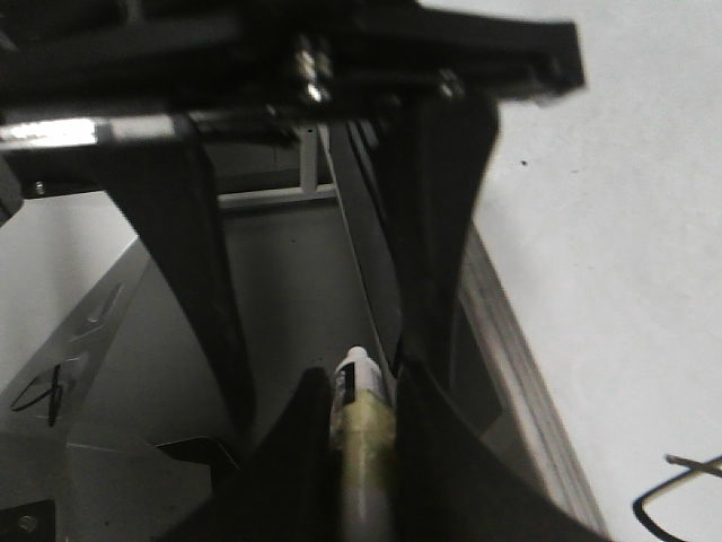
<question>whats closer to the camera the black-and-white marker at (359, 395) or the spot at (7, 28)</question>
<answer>black-and-white marker at (359, 395)</answer>
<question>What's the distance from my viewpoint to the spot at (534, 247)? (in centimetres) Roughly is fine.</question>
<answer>29</answer>
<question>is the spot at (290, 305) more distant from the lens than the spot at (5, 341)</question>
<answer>Yes</answer>
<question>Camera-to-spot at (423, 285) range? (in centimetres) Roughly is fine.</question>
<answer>14</answer>
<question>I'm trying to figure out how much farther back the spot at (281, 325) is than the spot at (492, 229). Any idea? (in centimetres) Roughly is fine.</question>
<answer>100</answer>
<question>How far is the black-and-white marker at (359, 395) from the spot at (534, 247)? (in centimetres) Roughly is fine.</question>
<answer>21</answer>
